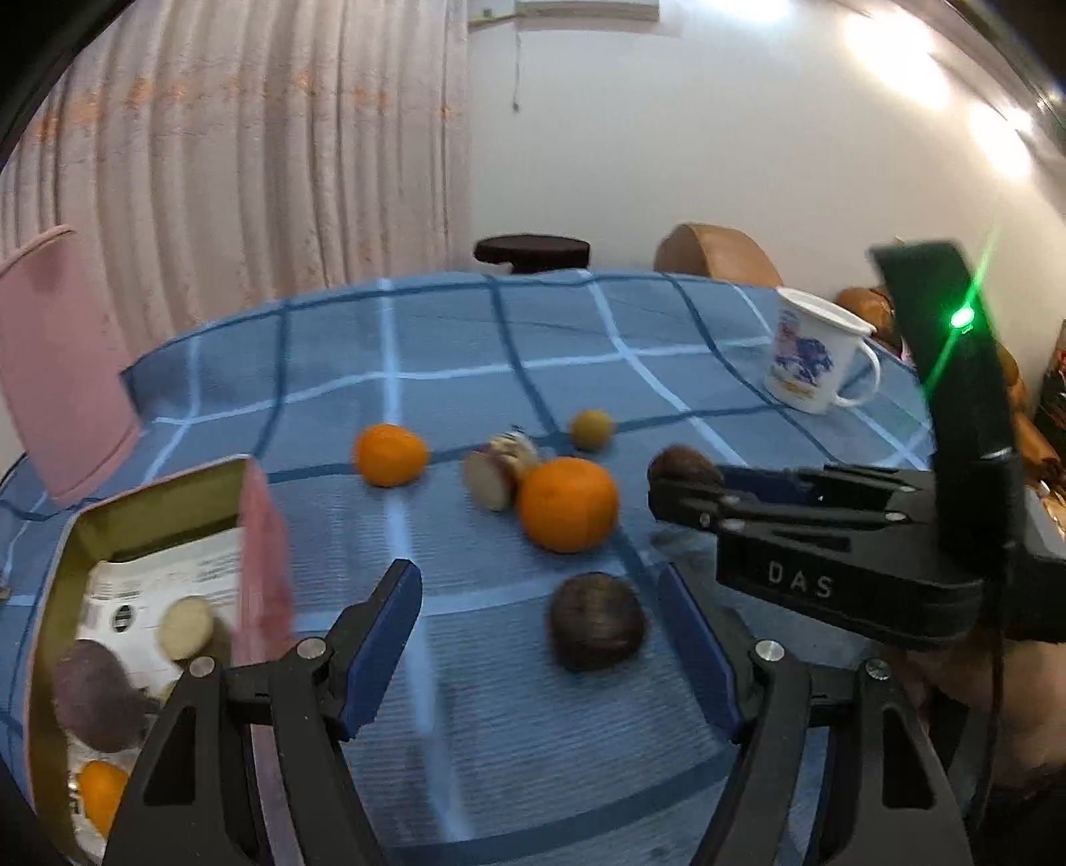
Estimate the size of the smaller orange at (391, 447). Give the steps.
True span ≈ 3.5 cm
Edges: (386, 487), (394, 425)
Span in the image = sqrt((394 - 386)^2 + (487 - 425)^2) = 63 px
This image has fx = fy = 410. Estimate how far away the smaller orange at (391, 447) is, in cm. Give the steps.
Distance from the camera = focal length * true span / span in the image = 410 * 3.5 / 63 = 22.8 cm
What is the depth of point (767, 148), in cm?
158.6
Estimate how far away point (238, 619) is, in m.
0.102
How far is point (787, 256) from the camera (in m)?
1.961
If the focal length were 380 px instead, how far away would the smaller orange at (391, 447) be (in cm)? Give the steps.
Distance from the camera = focal length * true span / span in the image = 380 * 3.5 / 63 = 21.1 cm
